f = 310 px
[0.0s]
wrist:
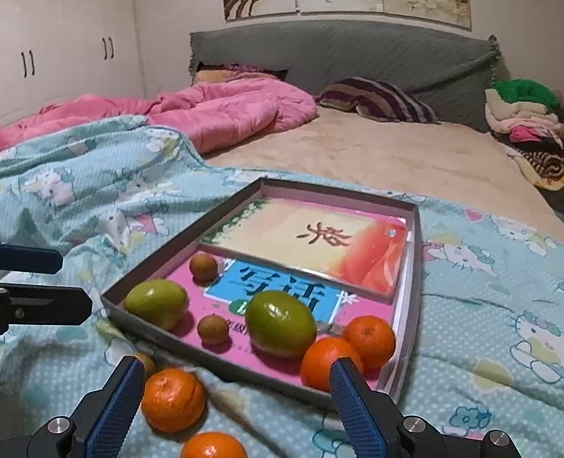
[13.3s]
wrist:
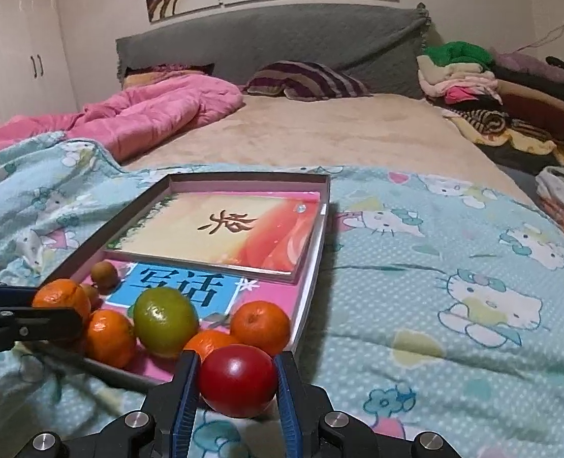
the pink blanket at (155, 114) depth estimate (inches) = 31
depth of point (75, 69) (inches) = 86
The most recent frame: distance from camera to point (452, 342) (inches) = 7
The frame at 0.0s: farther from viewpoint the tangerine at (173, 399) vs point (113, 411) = tangerine at (173, 399)
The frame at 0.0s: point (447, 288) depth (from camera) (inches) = 11
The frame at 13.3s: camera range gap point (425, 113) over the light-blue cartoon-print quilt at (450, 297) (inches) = 34
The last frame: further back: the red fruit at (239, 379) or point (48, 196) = point (48, 196)
